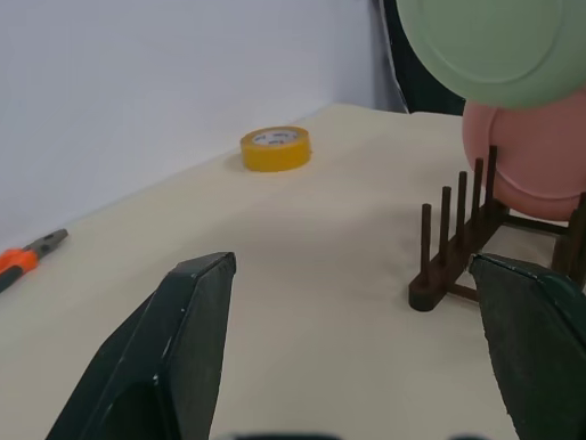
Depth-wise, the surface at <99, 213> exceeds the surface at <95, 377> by 53.3cm.
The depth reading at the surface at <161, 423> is 6.3cm.
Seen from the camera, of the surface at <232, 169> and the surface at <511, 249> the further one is the surface at <232, 169>.
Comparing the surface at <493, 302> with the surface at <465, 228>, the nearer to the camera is the surface at <493, 302>.
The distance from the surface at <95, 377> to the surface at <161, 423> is 1.1cm.
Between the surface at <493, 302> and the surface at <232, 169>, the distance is 61.4cm.
